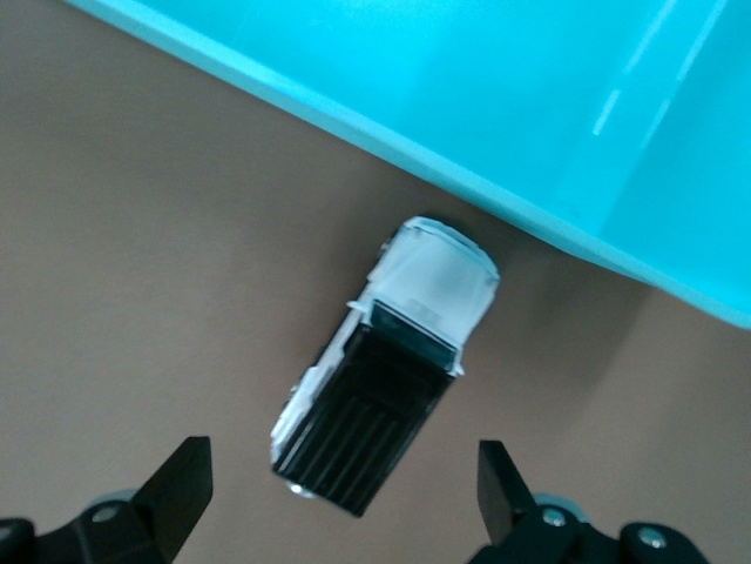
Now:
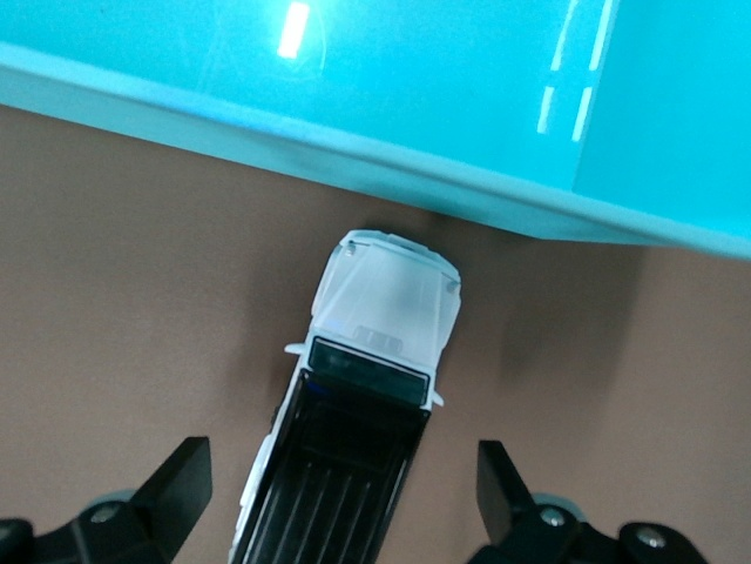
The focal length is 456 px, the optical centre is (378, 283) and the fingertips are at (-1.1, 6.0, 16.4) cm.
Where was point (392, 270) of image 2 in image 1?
[446, 259]
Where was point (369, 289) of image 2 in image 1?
[425, 270]
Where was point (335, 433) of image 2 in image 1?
[379, 377]
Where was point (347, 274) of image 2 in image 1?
[410, 254]
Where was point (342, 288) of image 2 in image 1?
[403, 265]
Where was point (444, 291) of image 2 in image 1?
[483, 284]
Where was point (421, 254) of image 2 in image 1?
[472, 250]
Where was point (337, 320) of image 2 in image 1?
[394, 290]
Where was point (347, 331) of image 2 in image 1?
[400, 301]
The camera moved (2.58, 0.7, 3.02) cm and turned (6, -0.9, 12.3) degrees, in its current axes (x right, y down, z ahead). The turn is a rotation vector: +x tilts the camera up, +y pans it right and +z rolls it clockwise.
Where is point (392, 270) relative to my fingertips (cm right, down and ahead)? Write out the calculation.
Match in image 1: (446, 259)
Lens distortion: small
Corrected for the turn = (446, 259) rotated by (-6, 0.9, -12.3) degrees = (452, 292)
Disparity in x = 452 − 392 = 60 px
Pixels from centre = 452 − 378 = 74 px
Depth = (focal length × move right − pixels from centre × move ahead) / disparity = (456 × 2.58 − 74 × 3.02) / 60 = (1176.48 − 223.48) / 60 = 953 / 60 = 15.9 cm
Right of the camera = (x − centre x) × depth / focal length = (392 − 378) × 15.9 / 456 = 0.5 cm
Down from the camera = (y − centre y) × depth / focal length = (270 − 283) × 15.9 / 456 = -0.5 cm
From the fingertips = (right, down, depth) − fingertips = (0.5, -0.5, 15.9) − (-1.1, 6.0, 16.4) = (1.6, -6.5, -0.5) cm
Would the fingertips close on that exact spot? no
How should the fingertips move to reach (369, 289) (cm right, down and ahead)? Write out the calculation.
Match in image 1: (425, 270)
Lens distortion: small
Corrected for the turn = (425, 270) rotated by (-6, 0.9, -12.3) degrees = (434, 307)
Disparity in x = 434 − 369 = 65 px
Pixels from centre = 434 − 378 = 56 px
Depth = (focal length × move right − pixels from centre × move ahead) / disparity = (456 × 2.58 − 56 × 3.02) / 65 = (1176.48 − 169.12) / 65 = 1007.36 / 65 = 15.5 cm
Right of the camera = (x − centre x) × depth / focal length = (369 − 378) × 15.5 / 456 = -0.3 cm
Down from the camera = (y − centre y) × depth / focal length = (289 − 283) × 15.5 / 456 = 0.2 cm
From the fingertips = (right, down, depth) − fingertips = (-0.3, 0.2, 15.5) − (-1.1, 6.0, 16.4) = (0.8, -5.8, -0.9) cm
Would the fingertips close on that exact spot? no
